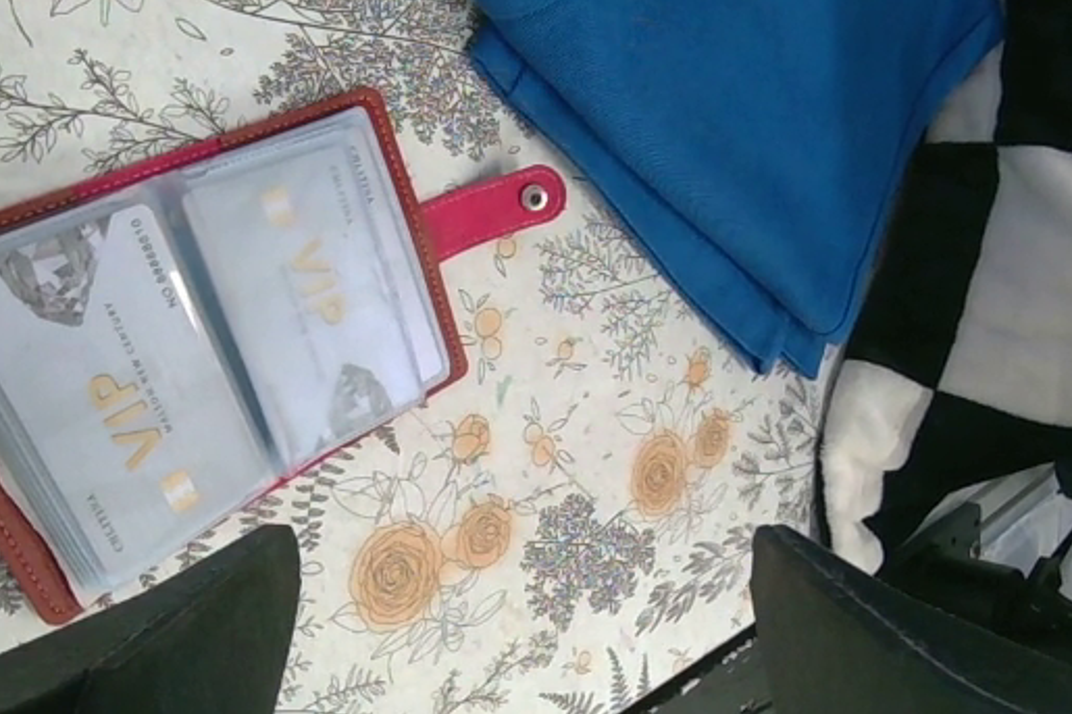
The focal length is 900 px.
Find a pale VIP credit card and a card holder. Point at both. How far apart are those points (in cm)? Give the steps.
Pale VIP credit card: pixel (92, 342), depth ≈ 22.9 cm
Card holder: pixel (209, 171), depth ≈ 24.7 cm
Gap across the image ≈ 5.4 cm
Depth gap = 24.7 - 22.9 = 1.8 cm
Distance = √(gap across the image² + depth gap²) = √(5.4² + 1.8²) = 5.7 cm
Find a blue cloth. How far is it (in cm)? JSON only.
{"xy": [729, 51], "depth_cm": 36.4}
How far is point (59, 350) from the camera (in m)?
0.223
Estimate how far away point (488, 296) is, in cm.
33.6
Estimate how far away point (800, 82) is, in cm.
40.2
